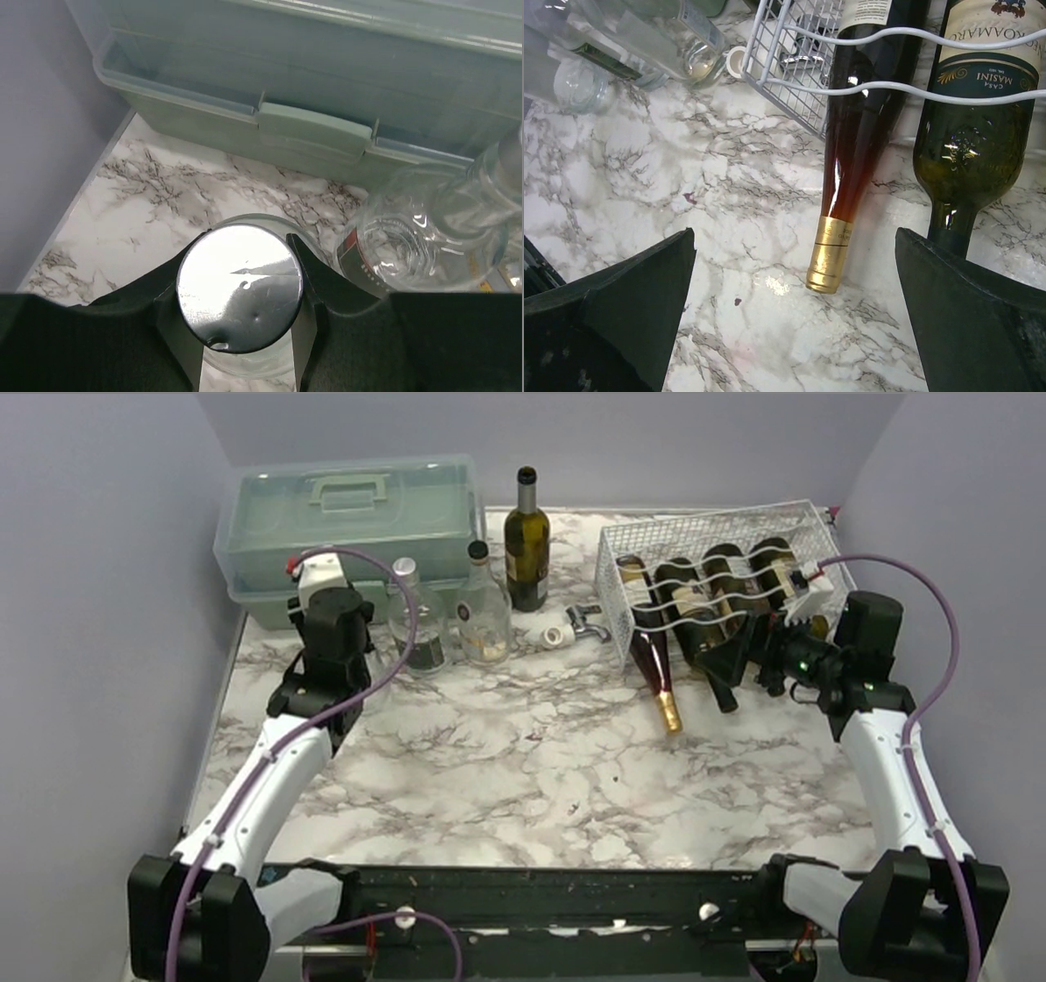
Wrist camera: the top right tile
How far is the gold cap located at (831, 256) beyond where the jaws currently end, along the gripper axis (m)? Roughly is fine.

Something like 0.06 m.

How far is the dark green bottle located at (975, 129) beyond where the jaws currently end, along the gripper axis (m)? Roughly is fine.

Something like 0.10 m.

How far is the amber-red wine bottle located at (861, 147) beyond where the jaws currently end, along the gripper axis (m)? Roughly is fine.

Something like 0.13 m.

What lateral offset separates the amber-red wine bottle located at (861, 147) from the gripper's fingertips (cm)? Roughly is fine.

Approximately 5 cm to the right.

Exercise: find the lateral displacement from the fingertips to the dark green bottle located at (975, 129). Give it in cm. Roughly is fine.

Probably 12 cm to the right.

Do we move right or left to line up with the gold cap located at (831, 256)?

Confirmed: right.

